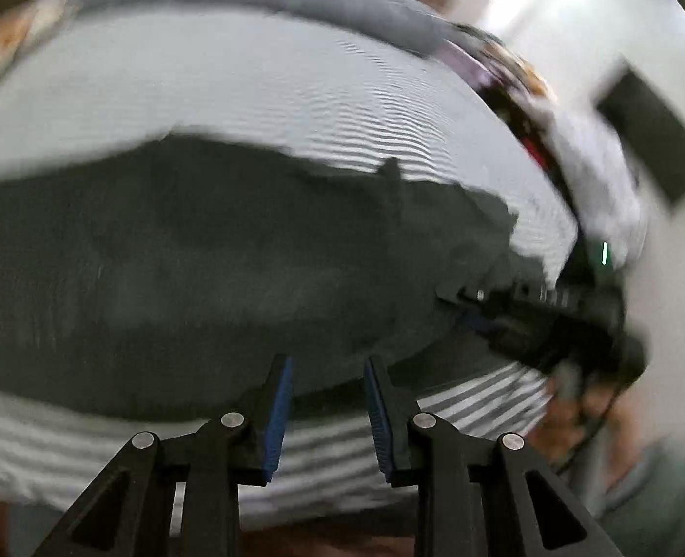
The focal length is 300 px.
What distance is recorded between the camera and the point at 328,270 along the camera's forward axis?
0.831 feet

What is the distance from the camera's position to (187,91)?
0.977ft

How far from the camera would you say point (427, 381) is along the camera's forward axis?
0.861 feet

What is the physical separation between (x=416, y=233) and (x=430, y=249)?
24 mm

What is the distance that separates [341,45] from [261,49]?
0.313m

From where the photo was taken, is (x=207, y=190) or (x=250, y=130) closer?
(x=207, y=190)

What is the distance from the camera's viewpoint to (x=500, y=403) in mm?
292

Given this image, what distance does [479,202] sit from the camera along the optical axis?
44.0 cm

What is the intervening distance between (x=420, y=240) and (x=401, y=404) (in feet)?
0.850

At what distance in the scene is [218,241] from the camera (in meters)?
0.221

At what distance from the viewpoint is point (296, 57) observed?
46.7cm

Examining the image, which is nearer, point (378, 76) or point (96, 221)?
point (96, 221)

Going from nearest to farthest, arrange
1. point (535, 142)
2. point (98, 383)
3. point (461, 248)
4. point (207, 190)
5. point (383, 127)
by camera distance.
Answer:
point (98, 383)
point (207, 190)
point (461, 248)
point (383, 127)
point (535, 142)

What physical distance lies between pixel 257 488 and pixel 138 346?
0.426 ft

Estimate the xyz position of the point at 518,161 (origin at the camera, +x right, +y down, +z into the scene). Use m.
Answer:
(0.522, -0.346, 0.731)

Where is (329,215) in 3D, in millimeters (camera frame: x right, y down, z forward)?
(-12, -60, 285)

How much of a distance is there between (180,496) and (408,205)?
35.5cm

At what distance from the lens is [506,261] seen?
0.396 m

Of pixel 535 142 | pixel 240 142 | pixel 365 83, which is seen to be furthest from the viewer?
pixel 535 142

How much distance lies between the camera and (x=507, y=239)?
17.02 inches

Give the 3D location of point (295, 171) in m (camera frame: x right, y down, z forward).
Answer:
(-0.048, -0.110, 0.294)

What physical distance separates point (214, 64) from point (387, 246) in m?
0.398
